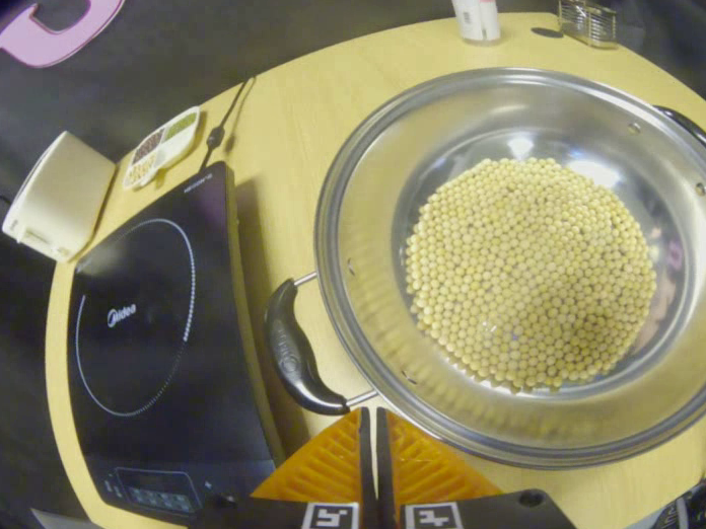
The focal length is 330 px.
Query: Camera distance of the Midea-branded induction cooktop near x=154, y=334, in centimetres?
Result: Roughly 21.6 centimeters.
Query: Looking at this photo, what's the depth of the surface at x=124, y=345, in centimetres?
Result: Roughly 22.1 centimeters.
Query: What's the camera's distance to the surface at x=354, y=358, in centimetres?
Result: Roughly 15.0 centimeters.
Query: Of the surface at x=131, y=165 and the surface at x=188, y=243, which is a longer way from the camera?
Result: The surface at x=131, y=165.
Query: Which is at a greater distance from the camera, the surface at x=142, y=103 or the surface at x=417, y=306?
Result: The surface at x=142, y=103.
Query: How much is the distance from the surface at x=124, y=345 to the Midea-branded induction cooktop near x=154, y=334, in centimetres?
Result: Roughly 4.5 centimeters.
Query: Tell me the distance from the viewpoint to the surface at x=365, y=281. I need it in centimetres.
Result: Roughly 19.2 centimeters.
